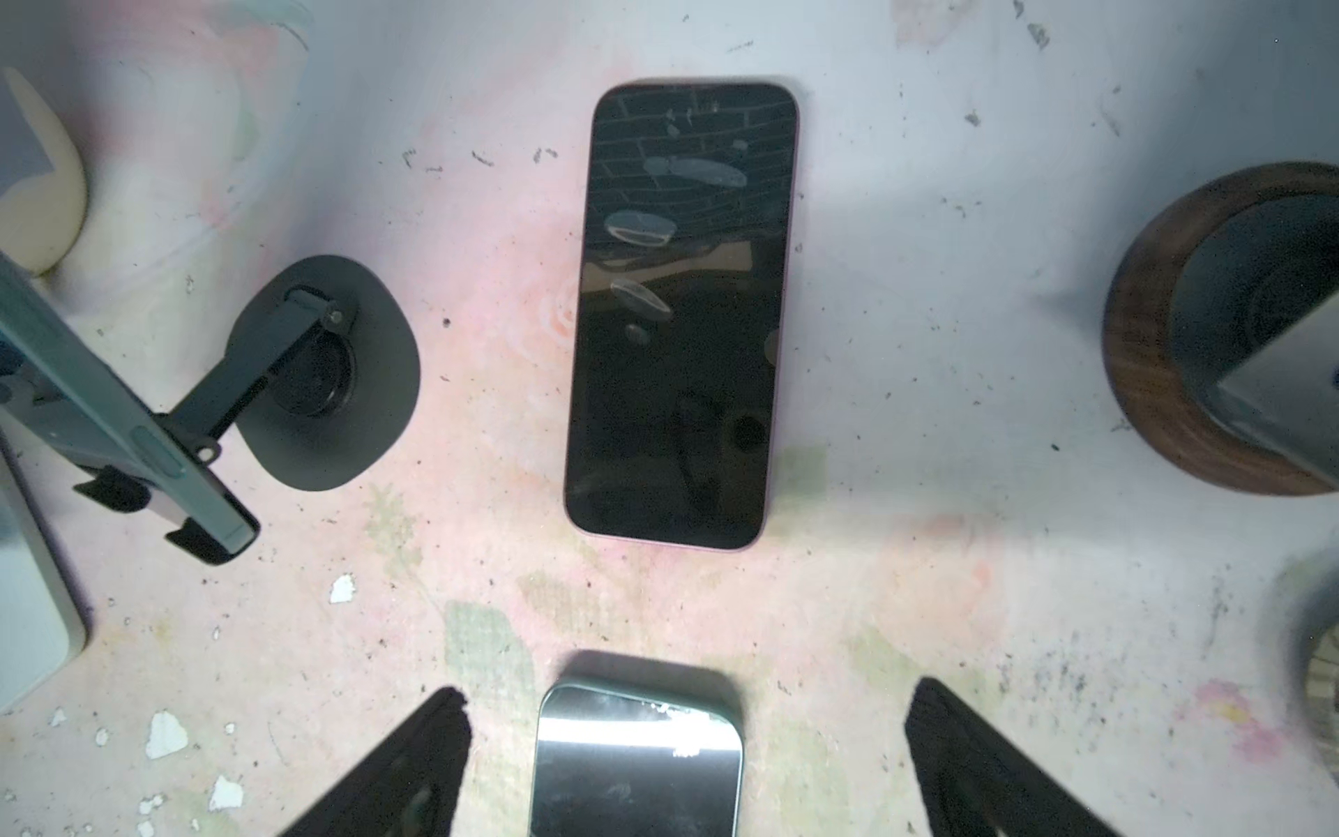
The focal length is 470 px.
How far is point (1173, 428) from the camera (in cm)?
14.3
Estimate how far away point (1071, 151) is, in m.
0.154
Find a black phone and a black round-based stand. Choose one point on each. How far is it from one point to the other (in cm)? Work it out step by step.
Black phone: at (690, 184), depth ≈ 15.9 cm
Black round-based stand: at (328, 416), depth ≈ 18.5 cm
Gap in the image plane ≈ 16.0 cm
Depth gap = 18.5 − 15.9 = 2.6 cm
Total distance = √(gap in the image plane² + depth gap²) = √(16.0² + 2.6²) = 16.2 cm
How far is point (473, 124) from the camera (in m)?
0.180
